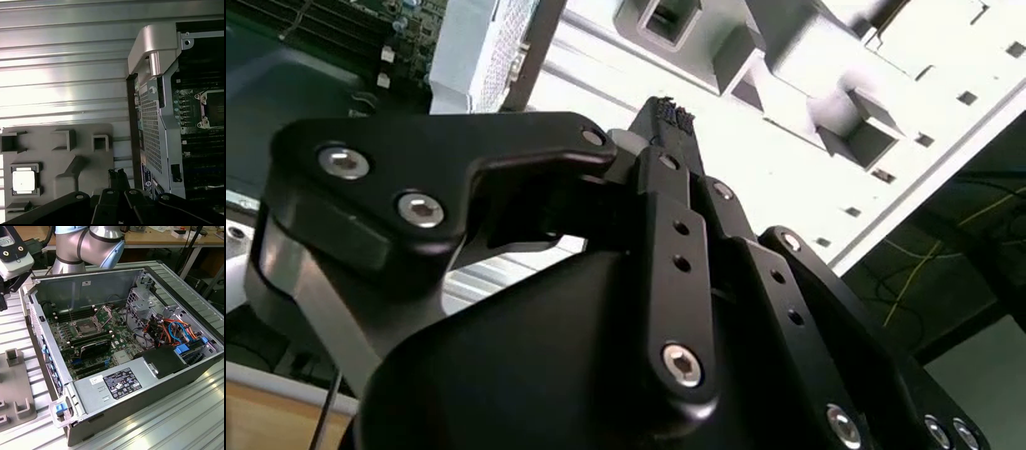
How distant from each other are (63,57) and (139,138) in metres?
0.222

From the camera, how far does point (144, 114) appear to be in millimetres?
296

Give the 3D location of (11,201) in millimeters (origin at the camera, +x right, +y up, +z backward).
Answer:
(-198, -177, -350)

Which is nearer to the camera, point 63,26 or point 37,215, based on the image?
point 37,215

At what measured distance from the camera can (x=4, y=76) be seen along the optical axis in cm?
36.5

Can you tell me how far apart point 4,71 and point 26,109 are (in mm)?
89

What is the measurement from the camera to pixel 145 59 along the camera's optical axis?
0.783 feet

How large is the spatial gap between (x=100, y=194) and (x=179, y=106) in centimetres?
28.9

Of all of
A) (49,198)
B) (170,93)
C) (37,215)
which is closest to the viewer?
(37,215)

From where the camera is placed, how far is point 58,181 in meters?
0.222

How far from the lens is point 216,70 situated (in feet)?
1.201

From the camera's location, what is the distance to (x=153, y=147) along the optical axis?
0.868 ft

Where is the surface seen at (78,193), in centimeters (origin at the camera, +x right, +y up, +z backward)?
(-2.0, -4.9, -10.9)

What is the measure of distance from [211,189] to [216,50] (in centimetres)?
21.8

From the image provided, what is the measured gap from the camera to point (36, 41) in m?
0.370

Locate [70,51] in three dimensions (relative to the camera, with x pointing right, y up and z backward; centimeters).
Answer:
(-8.5, 12.2, -37.3)

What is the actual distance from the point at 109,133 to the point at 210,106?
0.664ft

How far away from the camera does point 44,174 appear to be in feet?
1.168

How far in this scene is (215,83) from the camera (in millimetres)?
365

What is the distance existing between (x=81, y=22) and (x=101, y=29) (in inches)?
1.75

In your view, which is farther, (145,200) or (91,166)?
(91,166)

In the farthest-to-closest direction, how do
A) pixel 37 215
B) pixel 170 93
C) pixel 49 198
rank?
pixel 49 198 → pixel 170 93 → pixel 37 215
